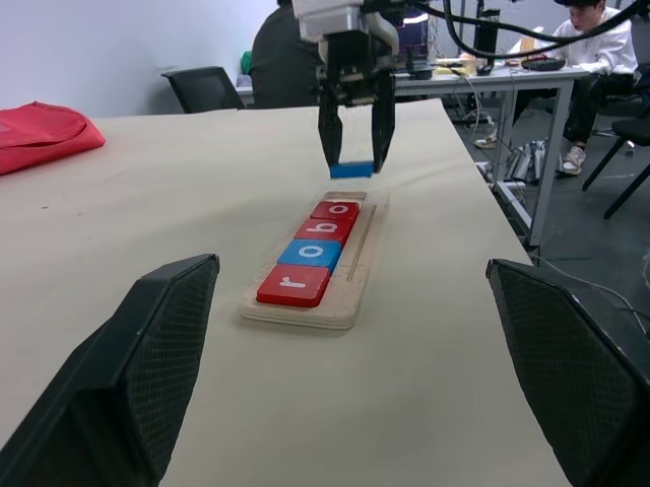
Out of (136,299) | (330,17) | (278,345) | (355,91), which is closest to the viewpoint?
(136,299)

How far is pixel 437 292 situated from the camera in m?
0.206

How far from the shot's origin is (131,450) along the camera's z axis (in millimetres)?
61

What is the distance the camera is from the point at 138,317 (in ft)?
0.214

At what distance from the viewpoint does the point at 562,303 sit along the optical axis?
0.232 feet

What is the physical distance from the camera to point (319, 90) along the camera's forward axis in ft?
1.005

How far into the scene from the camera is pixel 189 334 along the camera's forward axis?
81 mm

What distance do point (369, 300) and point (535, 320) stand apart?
12.8cm

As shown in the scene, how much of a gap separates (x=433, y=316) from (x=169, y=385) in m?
0.144

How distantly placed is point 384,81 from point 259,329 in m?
0.204

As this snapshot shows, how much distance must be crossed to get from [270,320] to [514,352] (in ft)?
0.409

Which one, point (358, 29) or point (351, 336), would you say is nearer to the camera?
point (351, 336)

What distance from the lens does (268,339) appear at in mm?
183

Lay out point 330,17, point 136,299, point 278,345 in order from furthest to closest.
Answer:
point 330,17 → point 278,345 → point 136,299

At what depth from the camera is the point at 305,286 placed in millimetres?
199

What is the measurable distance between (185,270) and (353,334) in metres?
0.114

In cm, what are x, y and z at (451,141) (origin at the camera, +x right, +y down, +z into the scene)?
(15.2, -12.3, 47.1)

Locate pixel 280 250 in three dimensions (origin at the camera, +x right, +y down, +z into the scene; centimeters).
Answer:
(-2.6, 0.3, 24.6)

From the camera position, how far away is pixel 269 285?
20.3cm

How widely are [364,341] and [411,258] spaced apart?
7.9 cm

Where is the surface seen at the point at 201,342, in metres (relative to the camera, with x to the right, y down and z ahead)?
(-0.028, 0.022, 0.090)

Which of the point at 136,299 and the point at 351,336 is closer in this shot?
the point at 136,299
